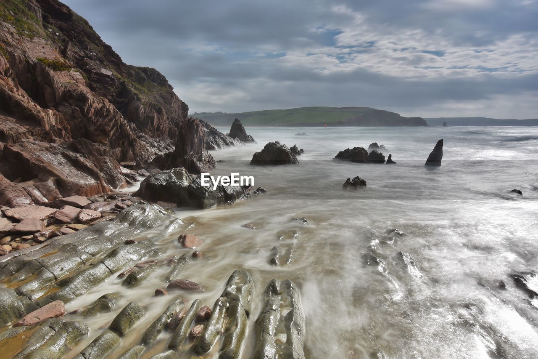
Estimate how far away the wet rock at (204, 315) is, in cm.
369.5
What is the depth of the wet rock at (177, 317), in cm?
362.9
